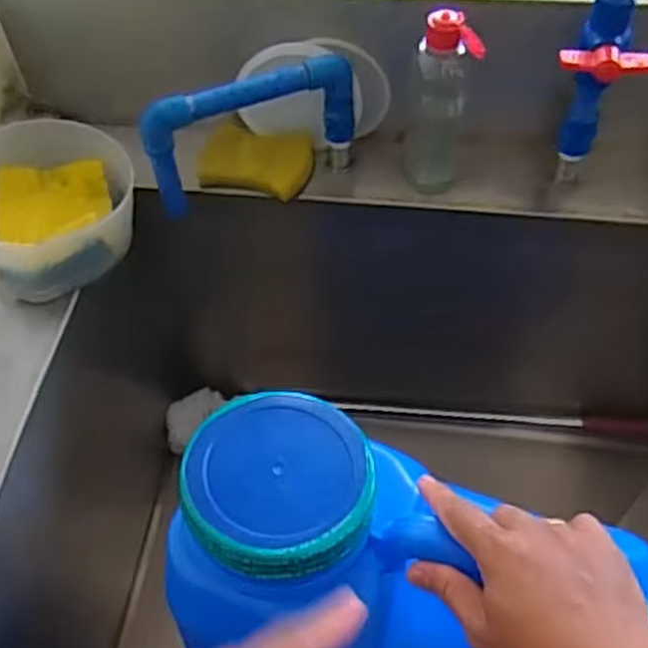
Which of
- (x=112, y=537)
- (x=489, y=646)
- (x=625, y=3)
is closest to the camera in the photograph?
(x=489, y=646)

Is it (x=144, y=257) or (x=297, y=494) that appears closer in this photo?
(x=297, y=494)

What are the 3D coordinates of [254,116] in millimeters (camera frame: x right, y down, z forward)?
(-64, -193, 714)

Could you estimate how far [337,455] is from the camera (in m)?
0.485

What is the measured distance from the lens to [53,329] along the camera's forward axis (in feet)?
2.051

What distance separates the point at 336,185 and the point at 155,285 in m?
0.286

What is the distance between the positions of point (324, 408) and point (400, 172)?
30.8 cm

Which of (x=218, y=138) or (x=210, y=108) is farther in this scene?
(x=218, y=138)

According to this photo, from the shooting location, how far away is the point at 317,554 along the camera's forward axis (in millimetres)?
449

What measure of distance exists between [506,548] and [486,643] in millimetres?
49

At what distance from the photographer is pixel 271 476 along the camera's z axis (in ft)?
1.562

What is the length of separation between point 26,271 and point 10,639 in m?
0.280

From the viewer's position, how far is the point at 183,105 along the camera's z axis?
1.960 ft

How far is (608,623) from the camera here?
0.384 metres

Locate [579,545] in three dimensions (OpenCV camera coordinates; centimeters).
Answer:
(13.7, 11.9, 42.3)

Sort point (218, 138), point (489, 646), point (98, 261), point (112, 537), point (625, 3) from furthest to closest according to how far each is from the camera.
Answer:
point (112, 537), point (218, 138), point (98, 261), point (625, 3), point (489, 646)

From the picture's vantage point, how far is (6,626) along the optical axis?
576mm

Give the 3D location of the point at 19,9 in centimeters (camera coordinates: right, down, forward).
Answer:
(-26.3, -27.2, 65.8)

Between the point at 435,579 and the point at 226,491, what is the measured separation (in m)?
0.132

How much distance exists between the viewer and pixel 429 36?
1.977ft

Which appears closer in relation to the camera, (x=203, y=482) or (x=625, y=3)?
(x=203, y=482)

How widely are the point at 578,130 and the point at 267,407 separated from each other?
36.4 centimetres

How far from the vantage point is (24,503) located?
579mm
